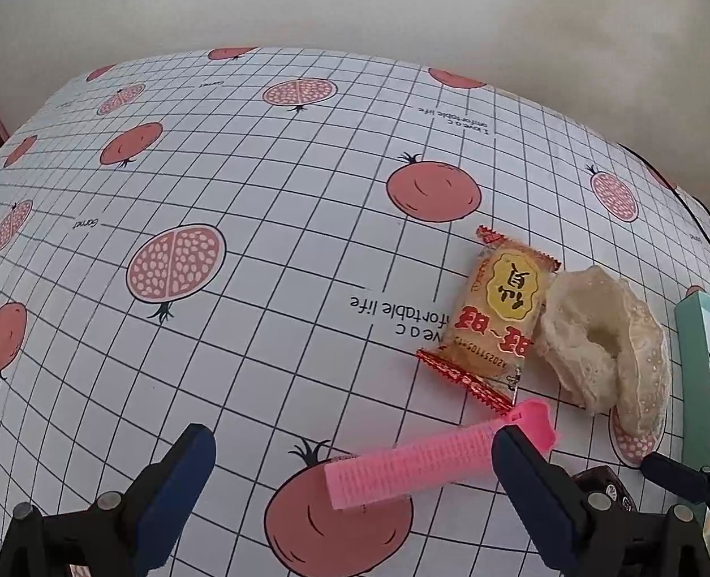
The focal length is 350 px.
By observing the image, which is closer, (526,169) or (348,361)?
(348,361)

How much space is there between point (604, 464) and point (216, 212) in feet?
1.107

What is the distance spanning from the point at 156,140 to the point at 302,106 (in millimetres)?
158

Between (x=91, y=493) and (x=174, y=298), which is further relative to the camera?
(x=174, y=298)

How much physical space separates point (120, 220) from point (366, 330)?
0.731ft

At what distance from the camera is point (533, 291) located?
0.201 meters

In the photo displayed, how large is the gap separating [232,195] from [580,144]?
0.424 m

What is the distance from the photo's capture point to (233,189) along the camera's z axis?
10.30 inches

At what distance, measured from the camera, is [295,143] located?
0.295 m

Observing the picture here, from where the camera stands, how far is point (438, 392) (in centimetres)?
19.3

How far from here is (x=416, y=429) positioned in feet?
0.593

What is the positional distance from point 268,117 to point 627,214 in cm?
40.5

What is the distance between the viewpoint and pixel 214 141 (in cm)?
29.7

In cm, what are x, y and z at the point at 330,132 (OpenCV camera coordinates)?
(-2.2, -14.8, 30.6)

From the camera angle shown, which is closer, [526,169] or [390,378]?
[390,378]

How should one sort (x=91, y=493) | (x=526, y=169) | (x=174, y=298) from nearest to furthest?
(x=91, y=493) → (x=174, y=298) → (x=526, y=169)

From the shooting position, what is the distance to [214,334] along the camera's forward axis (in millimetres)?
197

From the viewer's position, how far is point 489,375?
18.4 centimetres

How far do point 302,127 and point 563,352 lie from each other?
0.956ft

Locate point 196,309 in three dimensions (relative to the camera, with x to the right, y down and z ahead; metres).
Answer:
(-0.101, 0.011, 0.205)

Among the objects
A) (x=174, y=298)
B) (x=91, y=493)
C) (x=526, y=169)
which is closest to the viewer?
(x=91, y=493)

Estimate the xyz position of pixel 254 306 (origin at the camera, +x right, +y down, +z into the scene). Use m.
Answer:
(-0.062, 0.011, 0.209)

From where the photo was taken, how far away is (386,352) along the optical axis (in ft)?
0.663
